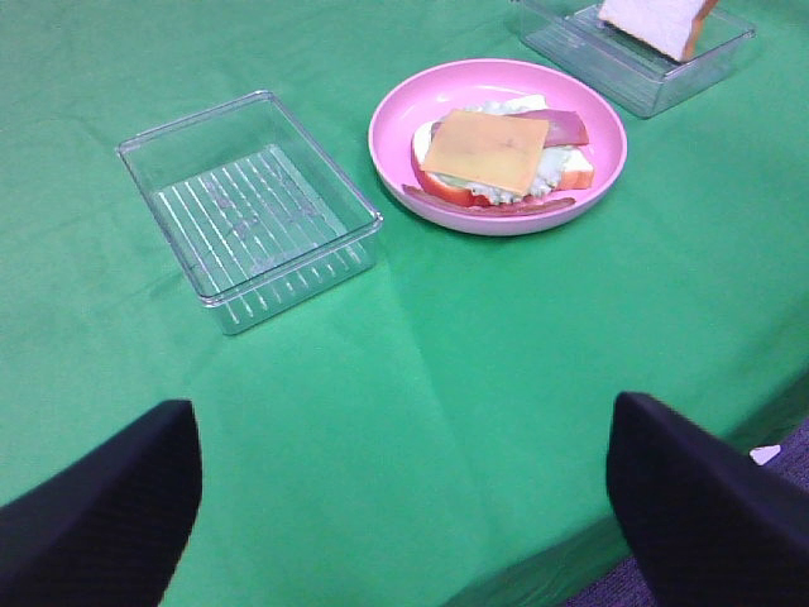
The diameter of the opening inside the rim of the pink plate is 19.8 centimeters.
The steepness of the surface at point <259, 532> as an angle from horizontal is 0°.
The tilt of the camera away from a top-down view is 37°.
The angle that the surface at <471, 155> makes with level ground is 4°.
